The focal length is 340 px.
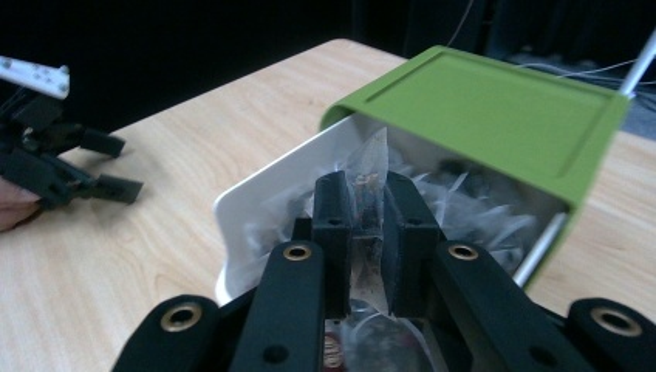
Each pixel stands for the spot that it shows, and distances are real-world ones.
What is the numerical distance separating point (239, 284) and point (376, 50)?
1.662 feet

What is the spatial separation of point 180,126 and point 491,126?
14.97 inches

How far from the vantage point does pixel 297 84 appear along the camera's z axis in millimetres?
508

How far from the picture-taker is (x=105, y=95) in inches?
29.83

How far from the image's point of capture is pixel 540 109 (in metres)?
0.208

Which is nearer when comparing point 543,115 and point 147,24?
point 543,115

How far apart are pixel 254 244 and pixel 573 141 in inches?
7.38

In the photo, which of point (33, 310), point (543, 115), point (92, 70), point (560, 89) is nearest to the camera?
point (543, 115)

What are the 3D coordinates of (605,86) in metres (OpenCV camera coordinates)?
(1.323, -0.473, 1.587)

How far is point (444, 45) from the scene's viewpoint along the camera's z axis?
145.2 cm

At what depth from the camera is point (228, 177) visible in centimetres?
36.3

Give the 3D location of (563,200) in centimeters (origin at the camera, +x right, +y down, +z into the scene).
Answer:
(10.4, 0.7, 14.7)

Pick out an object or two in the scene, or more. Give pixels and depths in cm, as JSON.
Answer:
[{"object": "white rectangular box", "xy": [256, 203], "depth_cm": 20.1}]

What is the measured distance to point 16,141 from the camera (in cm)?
26.9

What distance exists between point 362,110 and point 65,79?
26.3 cm

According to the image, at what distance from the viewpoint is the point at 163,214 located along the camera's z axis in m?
0.326

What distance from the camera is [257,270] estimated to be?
197 millimetres
